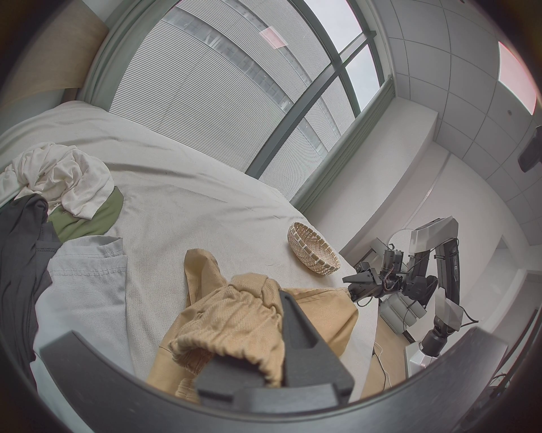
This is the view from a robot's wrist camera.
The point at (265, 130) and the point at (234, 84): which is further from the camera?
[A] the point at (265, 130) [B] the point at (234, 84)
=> [A]
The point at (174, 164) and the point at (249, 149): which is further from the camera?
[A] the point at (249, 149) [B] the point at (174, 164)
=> [A]
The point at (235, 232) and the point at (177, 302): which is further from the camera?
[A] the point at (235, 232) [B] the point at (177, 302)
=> [A]
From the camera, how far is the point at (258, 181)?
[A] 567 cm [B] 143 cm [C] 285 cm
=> [B]
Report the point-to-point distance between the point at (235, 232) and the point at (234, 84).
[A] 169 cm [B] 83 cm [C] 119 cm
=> [C]
